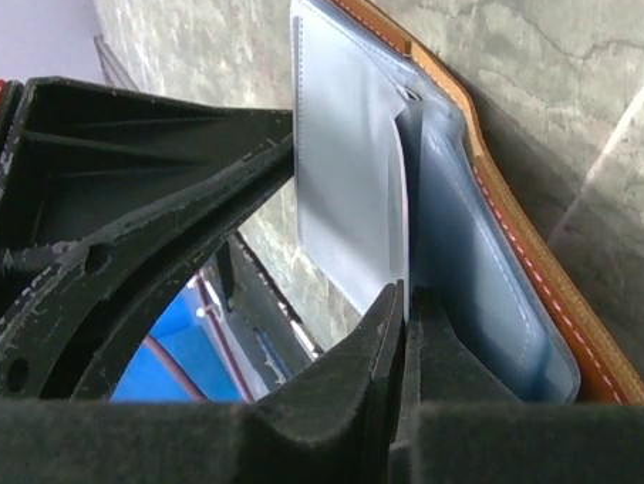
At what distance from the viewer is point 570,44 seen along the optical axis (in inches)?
3.84

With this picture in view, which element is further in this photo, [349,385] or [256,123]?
[256,123]

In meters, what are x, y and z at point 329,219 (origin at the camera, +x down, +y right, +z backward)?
(-0.007, 0.003, -0.196)

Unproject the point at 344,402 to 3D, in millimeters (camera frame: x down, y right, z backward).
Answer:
(20, 3, -80)

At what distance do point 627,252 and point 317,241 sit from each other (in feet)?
0.40

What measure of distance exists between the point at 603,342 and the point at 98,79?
2.355 feet

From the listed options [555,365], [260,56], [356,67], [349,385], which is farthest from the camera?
[260,56]

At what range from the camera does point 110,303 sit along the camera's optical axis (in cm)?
18.4

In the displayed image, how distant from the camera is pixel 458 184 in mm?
123

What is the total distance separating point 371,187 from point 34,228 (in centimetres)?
9.1

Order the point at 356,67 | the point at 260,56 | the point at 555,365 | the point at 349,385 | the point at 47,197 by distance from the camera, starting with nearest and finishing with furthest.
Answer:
the point at 349,385, the point at 555,365, the point at 356,67, the point at 47,197, the point at 260,56

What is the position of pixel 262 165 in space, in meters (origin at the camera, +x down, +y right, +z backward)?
(-0.024, -0.018, -0.197)

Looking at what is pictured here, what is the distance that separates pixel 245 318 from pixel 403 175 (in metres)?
0.32

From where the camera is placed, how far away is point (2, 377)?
0.483ft

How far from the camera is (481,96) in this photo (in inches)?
4.94

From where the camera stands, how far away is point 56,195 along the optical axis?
18.9 centimetres

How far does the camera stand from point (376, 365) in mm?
93

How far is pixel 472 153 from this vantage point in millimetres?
124

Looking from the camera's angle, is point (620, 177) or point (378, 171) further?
point (378, 171)

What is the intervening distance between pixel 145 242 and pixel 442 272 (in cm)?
8.6

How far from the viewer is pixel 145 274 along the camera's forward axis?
0.626 ft

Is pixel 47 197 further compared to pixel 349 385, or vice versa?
pixel 47 197

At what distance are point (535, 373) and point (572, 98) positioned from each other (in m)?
0.05
